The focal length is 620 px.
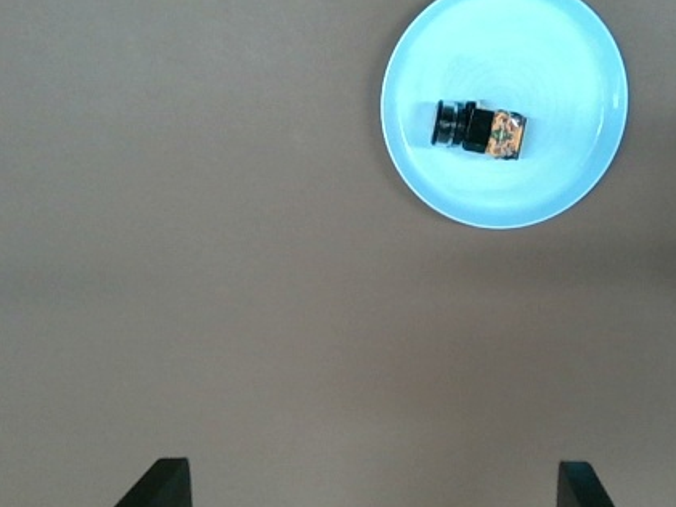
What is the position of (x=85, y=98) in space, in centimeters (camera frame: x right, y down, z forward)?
(-19.7, -12.2, 51.7)

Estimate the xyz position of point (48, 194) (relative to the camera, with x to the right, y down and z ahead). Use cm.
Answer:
(-23.6, -4.8, 54.3)

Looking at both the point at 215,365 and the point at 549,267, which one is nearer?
the point at 549,267

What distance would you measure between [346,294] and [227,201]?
12.5 cm

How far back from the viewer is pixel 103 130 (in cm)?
52.3

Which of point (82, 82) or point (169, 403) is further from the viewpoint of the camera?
point (169, 403)

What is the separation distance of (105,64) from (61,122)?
0.06m

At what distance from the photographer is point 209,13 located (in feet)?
1.60

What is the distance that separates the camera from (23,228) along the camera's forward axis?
55.5 cm

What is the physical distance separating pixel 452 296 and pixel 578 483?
1.306 ft

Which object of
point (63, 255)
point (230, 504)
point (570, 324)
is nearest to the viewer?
point (570, 324)

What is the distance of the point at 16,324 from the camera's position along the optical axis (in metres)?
0.58

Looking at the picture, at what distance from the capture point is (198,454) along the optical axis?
0.60 m

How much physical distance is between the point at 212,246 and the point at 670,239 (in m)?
0.38

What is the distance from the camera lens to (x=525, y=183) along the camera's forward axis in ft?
1.59

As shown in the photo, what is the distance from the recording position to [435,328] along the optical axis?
0.54 meters

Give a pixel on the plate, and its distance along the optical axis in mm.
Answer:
(569, 53), 454 mm

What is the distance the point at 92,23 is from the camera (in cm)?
50.0

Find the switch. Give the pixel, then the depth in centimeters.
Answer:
[479, 130], 45.2 centimeters
